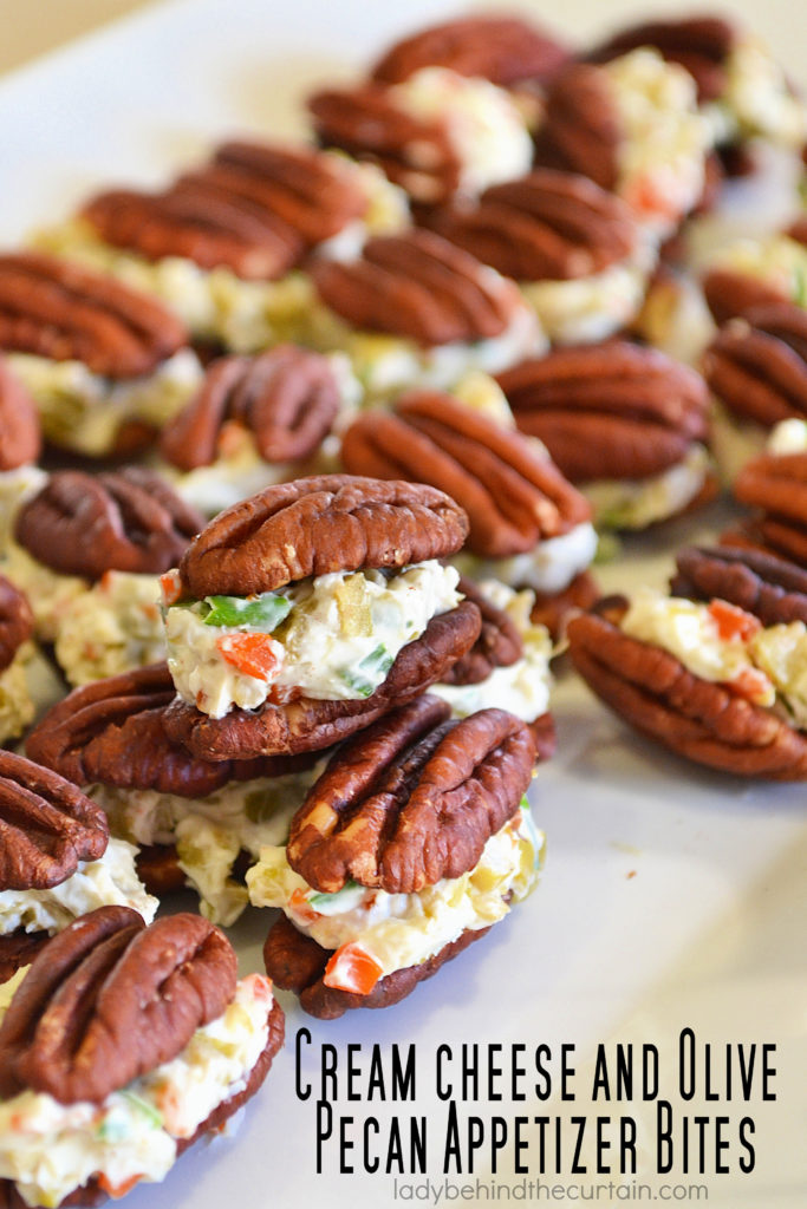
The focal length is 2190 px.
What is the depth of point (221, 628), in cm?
21.8
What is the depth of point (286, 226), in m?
0.331
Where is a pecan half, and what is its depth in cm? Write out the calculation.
Location: (326, 714)
Endpoints: (194, 753), (476, 638)
Size in the image = sqrt((476 - 194)**2 + (753 - 638)**2) = 305 px
Real size ~ 3.1 cm
Depth = focal length * real size / size in the image = 2190 * 3.1 / 305 = 22.3 cm
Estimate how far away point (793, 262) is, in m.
0.324
